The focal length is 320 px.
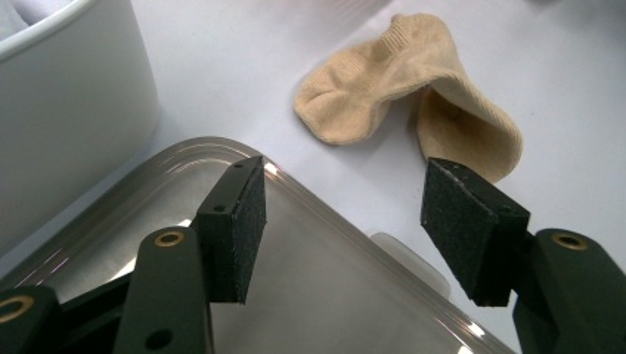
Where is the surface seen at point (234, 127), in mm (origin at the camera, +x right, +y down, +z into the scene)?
(-38, -24, 158)

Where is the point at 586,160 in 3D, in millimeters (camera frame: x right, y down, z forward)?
(168, -10, 194)

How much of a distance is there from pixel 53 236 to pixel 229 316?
7.5 cm

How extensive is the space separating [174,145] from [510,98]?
20.1 centimetres

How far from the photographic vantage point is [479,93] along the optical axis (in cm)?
13.0

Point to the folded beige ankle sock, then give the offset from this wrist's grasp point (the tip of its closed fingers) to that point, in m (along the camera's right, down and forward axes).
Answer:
(415, 58), offset (0.033, -0.056, 0.021)

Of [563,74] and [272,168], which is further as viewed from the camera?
[563,74]

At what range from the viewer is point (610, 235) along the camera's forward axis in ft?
0.57

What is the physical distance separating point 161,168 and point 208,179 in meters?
0.02

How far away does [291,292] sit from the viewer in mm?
131

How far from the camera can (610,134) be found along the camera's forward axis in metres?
0.21

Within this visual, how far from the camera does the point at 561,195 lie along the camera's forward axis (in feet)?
0.59

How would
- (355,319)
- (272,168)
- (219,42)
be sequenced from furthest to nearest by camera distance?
(219,42)
(272,168)
(355,319)

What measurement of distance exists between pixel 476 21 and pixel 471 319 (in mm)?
202

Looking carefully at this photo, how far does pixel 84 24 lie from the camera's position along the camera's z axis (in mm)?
81

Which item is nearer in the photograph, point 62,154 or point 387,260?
point 62,154

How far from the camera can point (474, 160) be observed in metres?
0.16

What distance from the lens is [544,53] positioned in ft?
0.75
